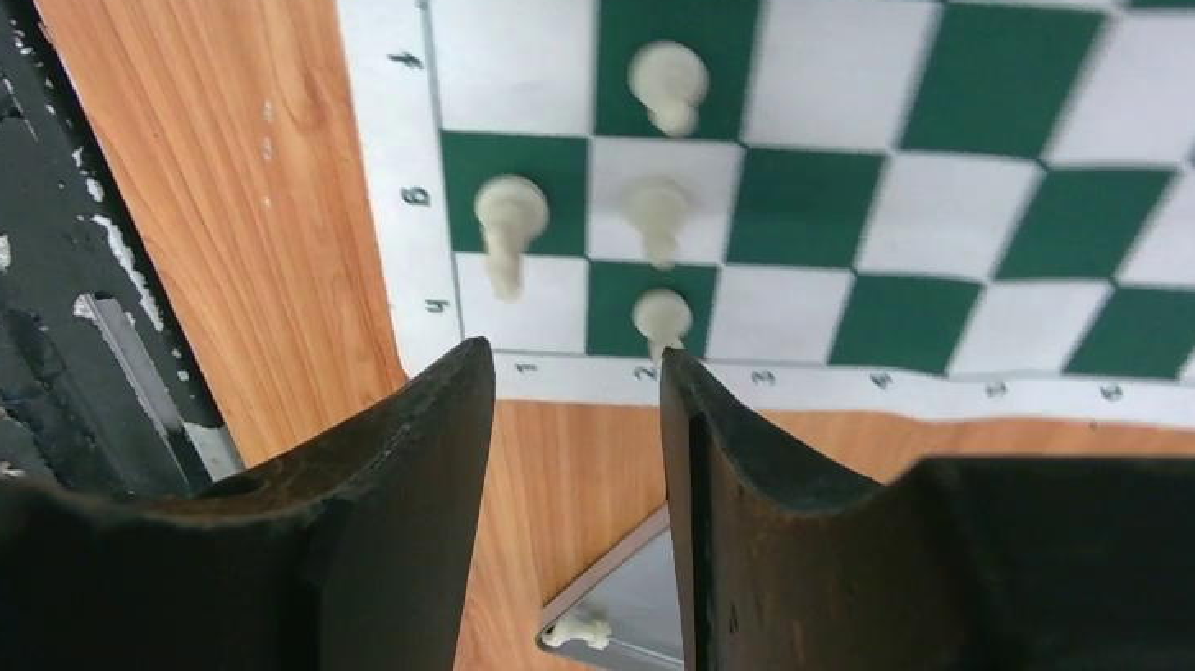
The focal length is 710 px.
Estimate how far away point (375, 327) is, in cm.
21.4
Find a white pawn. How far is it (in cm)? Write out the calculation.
Pixel: (509, 202)
Endpoints: (484, 242), (543, 230)
Span in the image = √((543 − 484)² + (242 − 230)²) = 60 px
True span ≈ 1.6 cm
Distance from the camera = focal length × true span / span in the image = 710 × 1.6 / 60 = 18.9 cm
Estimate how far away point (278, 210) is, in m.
0.189
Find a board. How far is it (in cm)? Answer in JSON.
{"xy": [988, 163], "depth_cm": 17.4}
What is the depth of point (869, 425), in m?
0.237
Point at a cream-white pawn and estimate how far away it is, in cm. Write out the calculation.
Pixel: (654, 196)
Endpoints: (640, 231), (691, 205)
Span in the image = √((691 − 640)² + (231 − 205)²) = 57 px
True span ≈ 1.5 cm
Distance from the camera = focal length × true span / span in the image = 710 × 1.5 / 57 = 18.7 cm
